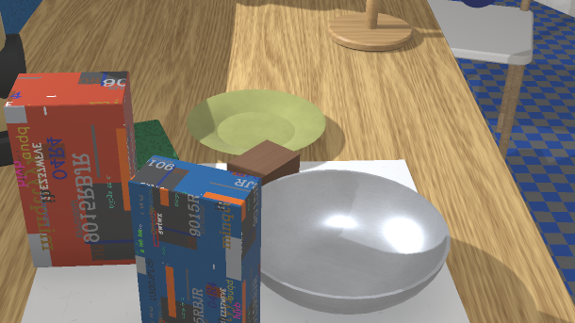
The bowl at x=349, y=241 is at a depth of 0.729 m.
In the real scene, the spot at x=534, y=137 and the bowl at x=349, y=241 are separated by 2.216 m, point to point.
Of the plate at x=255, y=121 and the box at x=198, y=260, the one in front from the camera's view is the box.
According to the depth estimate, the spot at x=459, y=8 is 2.570 m from the camera.
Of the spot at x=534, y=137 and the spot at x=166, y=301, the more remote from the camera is the spot at x=534, y=137.
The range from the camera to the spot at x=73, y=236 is 0.673 m.
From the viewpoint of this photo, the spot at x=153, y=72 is 1.046 m away.
